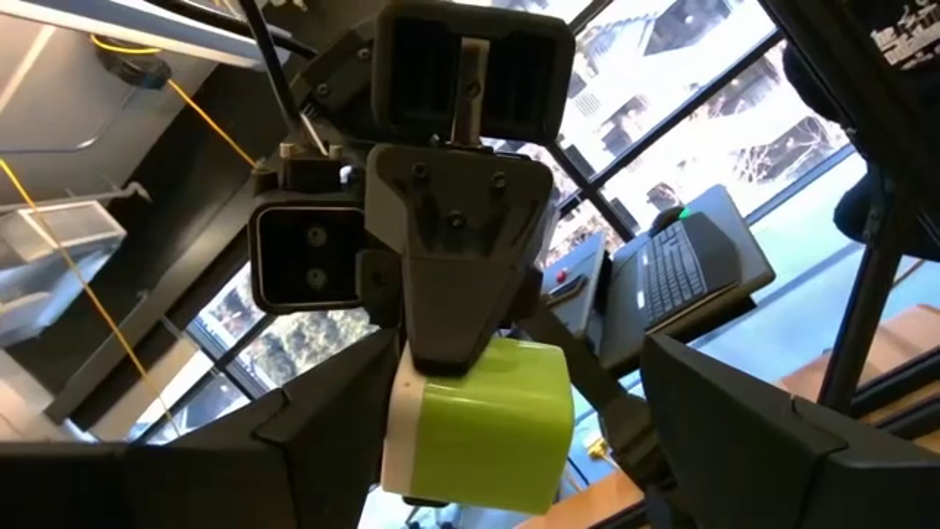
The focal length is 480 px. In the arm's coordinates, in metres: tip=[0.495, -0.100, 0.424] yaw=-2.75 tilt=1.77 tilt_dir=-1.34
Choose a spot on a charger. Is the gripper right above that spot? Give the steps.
Charger: pixel (478, 419)
Spot straight below the gripper: (518, 352)
Gap right in the picture: about -0.012 m
Gap up in the picture: about -0.014 m
Picture right, in the arm's axes = (cos(yaw), sin(yaw)) = (cos(-2.75), sin(-2.75)) = (-0.924, -0.382)
Picture up, in the arm's axes = (-sin(yaw), cos(yaw)) = (0.382, -0.924)
Move = gap right * picture right + gap up * picture up = -0.012 * (-0.924, -0.382) + (-0.014) * (0.382, -0.924) = (0.006, 0.018) m
Target = tip + move = (0.495, -0.100) + (0.006, 0.018) = (0.501, -0.082) m
Length of the move = sqrt(0.006^2 + 0.018^2) = 0.019 m
Lined up (within 0.02 m)? 0.019 < 0.02, so yes
